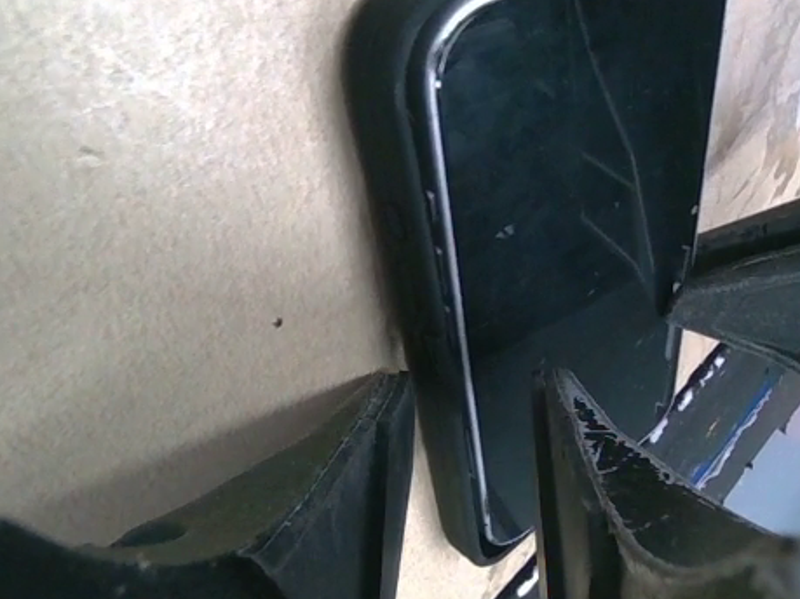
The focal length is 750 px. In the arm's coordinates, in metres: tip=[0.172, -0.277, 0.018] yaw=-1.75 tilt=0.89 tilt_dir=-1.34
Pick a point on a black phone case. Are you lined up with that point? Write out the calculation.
Black phone case: at (396, 21)
Going straight down, the gripper lands at: (474, 386)
Offset right in the image ≈ -0.011 m
Offset up in the image ≈ 0.071 m
Image right, in the arm's axes = (cos(yaw), sin(yaw)) = (cos(-1.75), sin(-1.75)) = (-0.178, -0.984)
Image up, in the arm's axes = (-sin(yaw), cos(yaw)) = (0.984, -0.178)
Move = offset right × image right + offset up × image up = -0.011 × (-0.178, -0.984) + 0.071 × (0.984, -0.178) = (0.072, -0.002) m
Goal = tip + move = (0.172, -0.277) + (0.072, -0.002) = (0.244, -0.279) m
Length of the move = √(0.072² + (-0.002)²) = 0.072 m
Lined up (within 0.02 m)? 0.072 ≥ 0.02, so no
